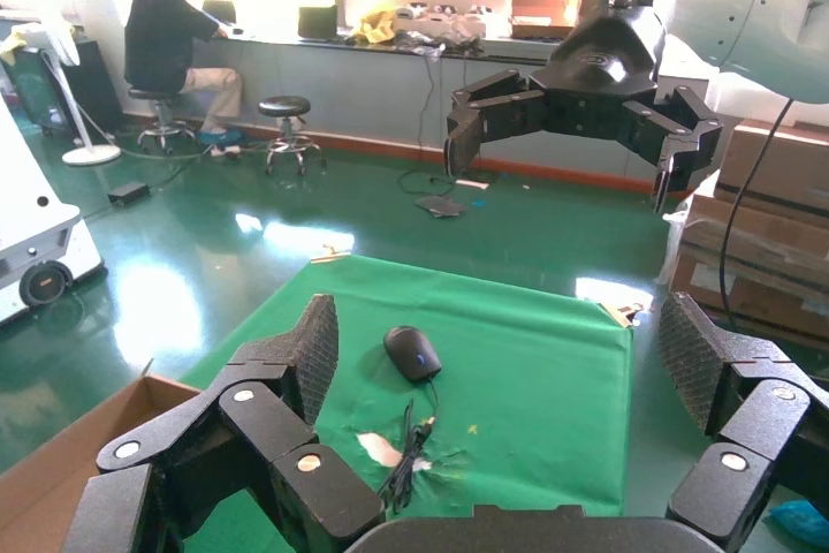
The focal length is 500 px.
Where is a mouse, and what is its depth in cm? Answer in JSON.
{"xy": [412, 353], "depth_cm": 69.6}
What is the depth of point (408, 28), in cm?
304.7
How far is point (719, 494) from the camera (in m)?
0.08
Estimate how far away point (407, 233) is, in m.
2.66
